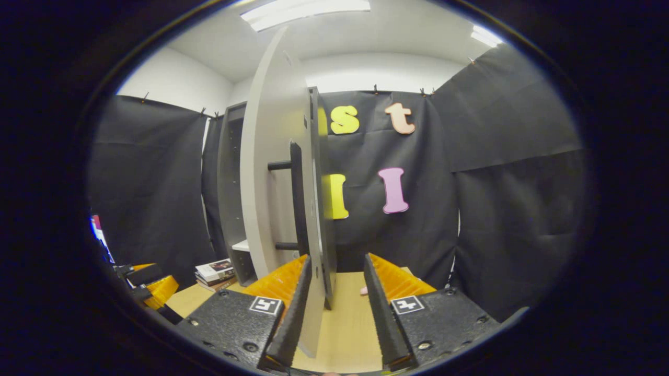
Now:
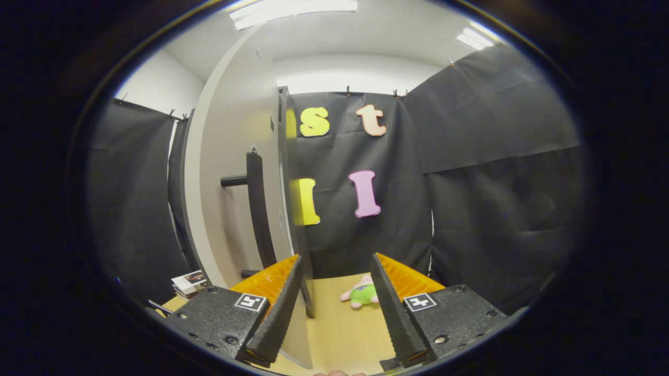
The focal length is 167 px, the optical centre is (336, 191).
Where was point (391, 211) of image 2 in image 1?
[419, 208]
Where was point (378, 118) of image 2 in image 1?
[406, 116]
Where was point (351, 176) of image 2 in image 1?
[380, 173]
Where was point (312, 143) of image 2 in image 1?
[342, 141]
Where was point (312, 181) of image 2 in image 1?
[343, 177]
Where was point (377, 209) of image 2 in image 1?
[405, 206]
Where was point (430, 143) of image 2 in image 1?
[457, 142]
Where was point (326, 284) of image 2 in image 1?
[348, 278]
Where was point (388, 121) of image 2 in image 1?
[417, 119]
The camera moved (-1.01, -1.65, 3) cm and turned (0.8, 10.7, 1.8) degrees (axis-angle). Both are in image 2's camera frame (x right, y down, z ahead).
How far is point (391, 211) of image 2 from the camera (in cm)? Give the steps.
Match in image 1: (419, 208)
Lens distortion: too large to triangulate
Depth ≈ 98.4 cm
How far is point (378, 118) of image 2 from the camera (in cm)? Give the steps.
Match in image 1: (406, 116)
Lens distortion: too large to triangulate
Depth ≈ 101.7 cm
